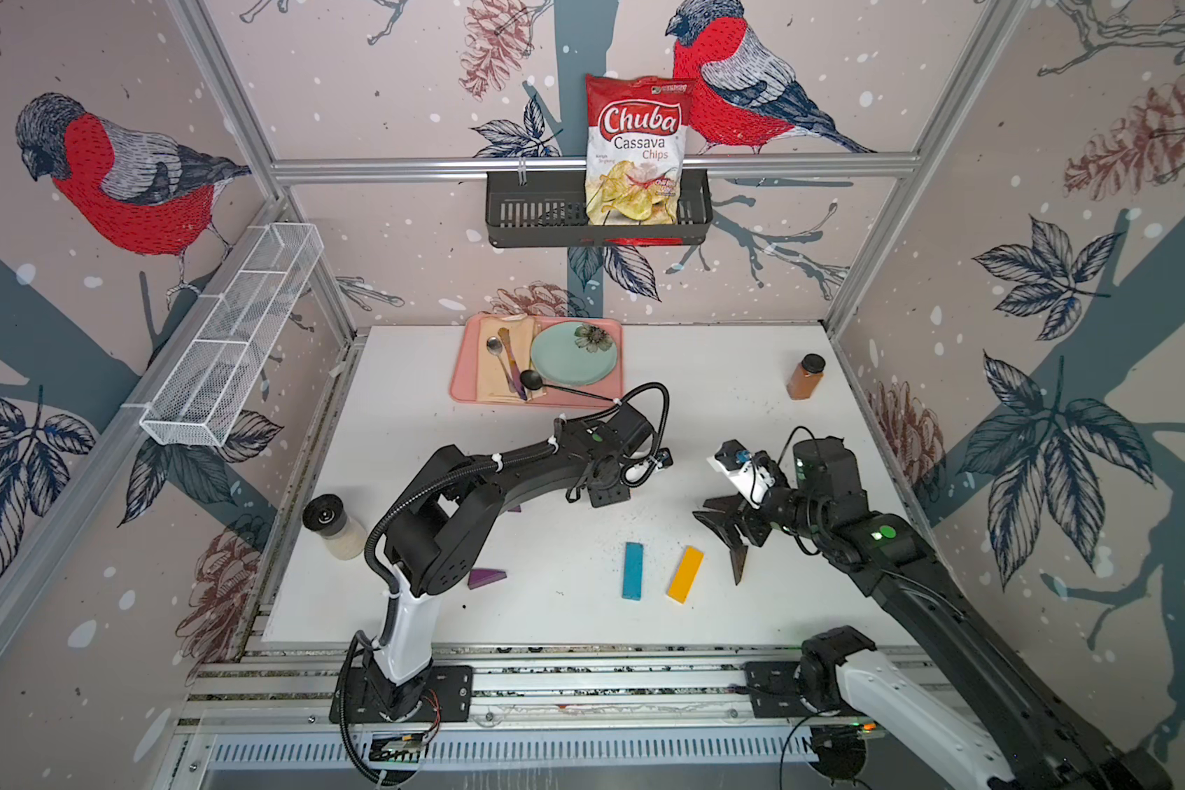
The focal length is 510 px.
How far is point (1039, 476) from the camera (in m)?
0.74
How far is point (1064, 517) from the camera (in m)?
0.71
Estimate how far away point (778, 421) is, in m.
1.06
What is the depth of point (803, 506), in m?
0.64
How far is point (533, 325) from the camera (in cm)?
121.5
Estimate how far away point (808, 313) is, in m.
1.25
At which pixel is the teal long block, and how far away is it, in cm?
(634, 552), 87.9 cm
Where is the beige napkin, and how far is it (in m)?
(505, 347), 1.183 m
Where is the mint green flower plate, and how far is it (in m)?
(571, 353), 1.163 m
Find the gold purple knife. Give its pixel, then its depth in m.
(506, 331), 1.220 m
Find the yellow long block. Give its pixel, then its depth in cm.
(683, 581), 85.6 cm
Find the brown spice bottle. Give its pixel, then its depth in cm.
(805, 379), 103.9 cm
